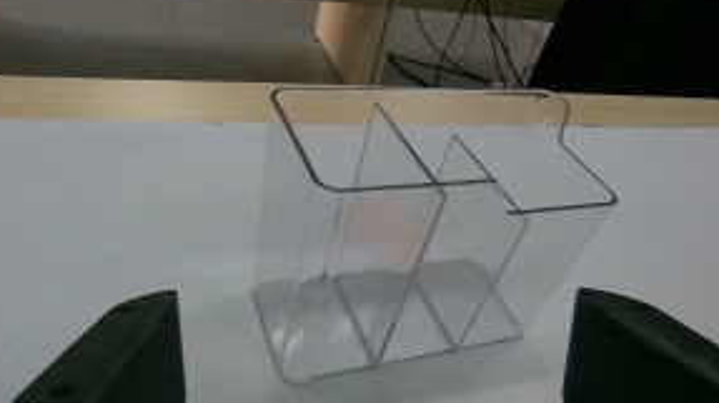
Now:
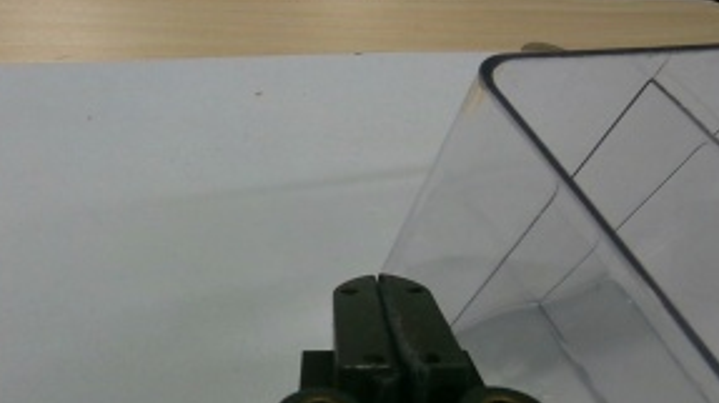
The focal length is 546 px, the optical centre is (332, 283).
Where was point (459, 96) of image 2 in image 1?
[543, 149]
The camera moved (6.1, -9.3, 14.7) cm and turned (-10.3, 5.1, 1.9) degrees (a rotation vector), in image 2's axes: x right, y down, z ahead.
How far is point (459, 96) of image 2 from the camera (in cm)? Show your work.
In image 1: (543, 149)
Lens distortion: small
With the camera's turn undone = (543, 149) rotated by (10.3, -5.1, -1.9) degrees = (494, 38)
Disparity in y = 38 − 96 = -58 px
Pixels from centre = 38 − 283 = -245 px
Depth = (focal length × move down − pixels from centre × move ahead) / disparity = (546 × (-9.3) − (-245) × 14.7) / (-58) = (-5077.8 − (-3601.5)) / (-58) = -1476.3 / (-58) = 25.5 cm
